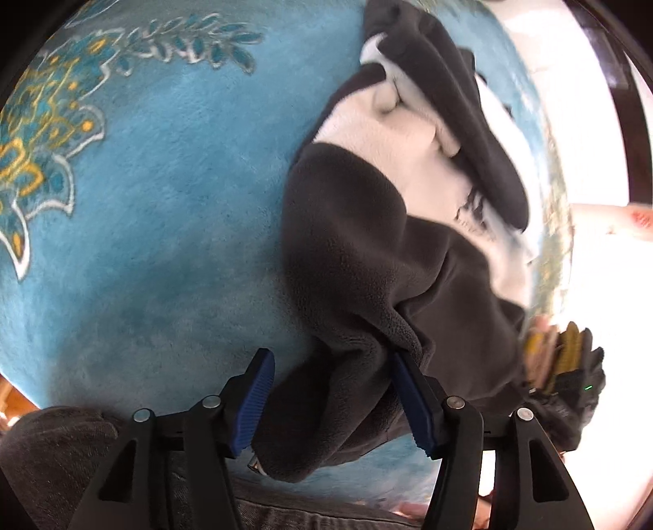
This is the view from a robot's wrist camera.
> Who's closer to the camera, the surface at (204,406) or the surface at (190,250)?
the surface at (204,406)
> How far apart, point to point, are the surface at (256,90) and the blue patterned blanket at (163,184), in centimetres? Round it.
roughly 7 cm
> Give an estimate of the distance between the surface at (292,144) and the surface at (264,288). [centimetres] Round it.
roughly 8 cm
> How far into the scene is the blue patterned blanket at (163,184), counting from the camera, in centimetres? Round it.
roughly 9 cm
